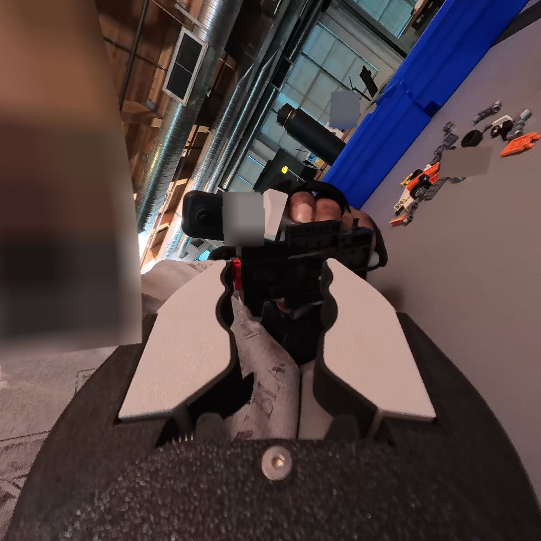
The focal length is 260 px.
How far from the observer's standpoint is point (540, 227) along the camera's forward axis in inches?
6.75

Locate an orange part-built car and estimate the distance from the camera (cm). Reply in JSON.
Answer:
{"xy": [420, 185], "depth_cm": 36.0}

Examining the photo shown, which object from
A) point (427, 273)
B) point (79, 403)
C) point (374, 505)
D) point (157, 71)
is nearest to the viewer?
point (374, 505)

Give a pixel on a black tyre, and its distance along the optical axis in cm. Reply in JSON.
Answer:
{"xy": [471, 138], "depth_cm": 31.8}

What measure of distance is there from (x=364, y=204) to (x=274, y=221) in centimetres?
53.3

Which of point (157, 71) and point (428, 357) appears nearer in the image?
point (428, 357)

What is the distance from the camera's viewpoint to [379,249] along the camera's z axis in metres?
0.235

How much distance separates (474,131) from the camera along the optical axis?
30.8 cm

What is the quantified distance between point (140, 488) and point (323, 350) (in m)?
0.052

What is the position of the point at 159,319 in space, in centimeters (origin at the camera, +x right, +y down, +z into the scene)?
(-3.8, 1.7, 8.9)

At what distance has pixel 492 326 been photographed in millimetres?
160

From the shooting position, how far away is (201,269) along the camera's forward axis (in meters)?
0.429

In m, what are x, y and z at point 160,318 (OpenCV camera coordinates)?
(-0.038, 0.017, 0.090)

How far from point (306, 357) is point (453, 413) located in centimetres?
32.3

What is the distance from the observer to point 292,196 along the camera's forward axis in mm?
180

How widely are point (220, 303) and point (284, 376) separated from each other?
0.905 ft

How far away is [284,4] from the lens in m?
4.750

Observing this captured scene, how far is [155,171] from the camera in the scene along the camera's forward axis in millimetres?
3817

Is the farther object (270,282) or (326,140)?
(326,140)
